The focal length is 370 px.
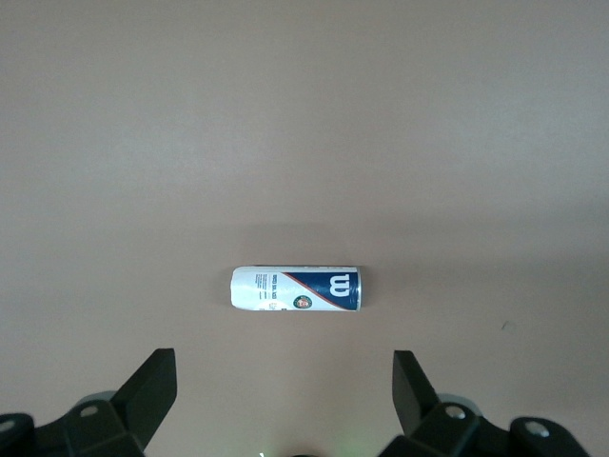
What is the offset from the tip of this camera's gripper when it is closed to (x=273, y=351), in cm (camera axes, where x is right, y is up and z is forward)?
(-5.2, -15.6, 51.1)

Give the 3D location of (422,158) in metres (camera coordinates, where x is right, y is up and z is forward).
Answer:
(0.195, 0.126, 0.626)

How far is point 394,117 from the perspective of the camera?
61.6cm

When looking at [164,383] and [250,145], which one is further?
[250,145]

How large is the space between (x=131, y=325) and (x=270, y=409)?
11.84 inches

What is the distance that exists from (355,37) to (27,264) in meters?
0.689

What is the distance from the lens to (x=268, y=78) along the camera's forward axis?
60.6cm

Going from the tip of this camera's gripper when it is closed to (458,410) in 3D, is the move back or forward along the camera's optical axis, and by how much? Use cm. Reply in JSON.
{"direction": "back", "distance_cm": 6.1}

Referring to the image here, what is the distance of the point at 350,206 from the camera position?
2.091 feet

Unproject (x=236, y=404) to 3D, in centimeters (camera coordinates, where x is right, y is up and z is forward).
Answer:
(-13.3, -32.2, 68.9)

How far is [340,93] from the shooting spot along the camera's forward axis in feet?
2.001

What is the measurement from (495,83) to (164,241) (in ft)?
2.045

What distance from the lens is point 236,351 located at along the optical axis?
0.675 metres

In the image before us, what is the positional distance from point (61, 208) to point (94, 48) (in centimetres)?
27.4

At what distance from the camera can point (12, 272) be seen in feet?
2.136

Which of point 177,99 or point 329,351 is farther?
point 329,351

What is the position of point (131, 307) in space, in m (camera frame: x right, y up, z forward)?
(-0.317, -0.136, 0.662)

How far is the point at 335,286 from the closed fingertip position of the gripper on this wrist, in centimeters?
43.8

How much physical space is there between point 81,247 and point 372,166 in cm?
52.8

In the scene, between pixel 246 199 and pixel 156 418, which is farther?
pixel 246 199

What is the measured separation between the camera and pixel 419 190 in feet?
2.080

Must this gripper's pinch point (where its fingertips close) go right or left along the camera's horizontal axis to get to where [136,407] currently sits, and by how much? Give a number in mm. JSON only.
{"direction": "left", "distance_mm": 45}

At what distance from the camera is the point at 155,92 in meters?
0.609

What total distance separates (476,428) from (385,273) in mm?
563

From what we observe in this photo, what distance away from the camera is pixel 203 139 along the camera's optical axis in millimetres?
620
